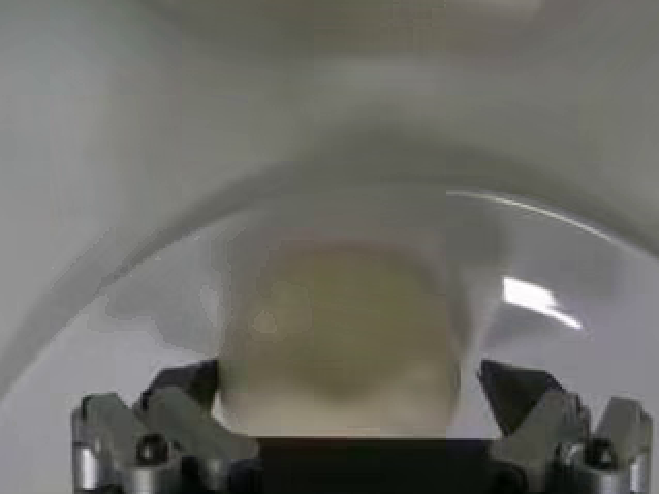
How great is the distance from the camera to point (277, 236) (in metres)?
0.222

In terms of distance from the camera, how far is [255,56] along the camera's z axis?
24.1 cm

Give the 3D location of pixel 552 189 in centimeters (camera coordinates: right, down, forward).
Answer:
(7.9, -2.0, 23.8)

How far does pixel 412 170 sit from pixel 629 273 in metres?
0.079

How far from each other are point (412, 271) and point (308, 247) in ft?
0.114

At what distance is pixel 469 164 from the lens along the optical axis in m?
0.238

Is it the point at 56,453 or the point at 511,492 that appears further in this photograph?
the point at 56,453

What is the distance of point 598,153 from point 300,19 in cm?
11.7

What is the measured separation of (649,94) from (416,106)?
86 millimetres

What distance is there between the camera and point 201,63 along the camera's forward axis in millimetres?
242

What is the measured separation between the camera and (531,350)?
9.28 inches

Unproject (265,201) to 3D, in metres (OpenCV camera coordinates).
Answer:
(-0.022, -0.015, 0.228)

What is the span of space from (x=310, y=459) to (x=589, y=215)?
0.137 metres

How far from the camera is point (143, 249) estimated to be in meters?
0.236

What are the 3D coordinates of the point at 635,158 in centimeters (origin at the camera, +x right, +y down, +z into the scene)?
(10.9, -3.2, 24.1)

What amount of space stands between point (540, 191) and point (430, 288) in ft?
0.182

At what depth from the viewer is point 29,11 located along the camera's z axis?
0.246m

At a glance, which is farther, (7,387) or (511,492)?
(7,387)

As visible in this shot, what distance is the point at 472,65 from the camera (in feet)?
0.794

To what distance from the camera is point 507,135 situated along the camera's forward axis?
0.788 ft
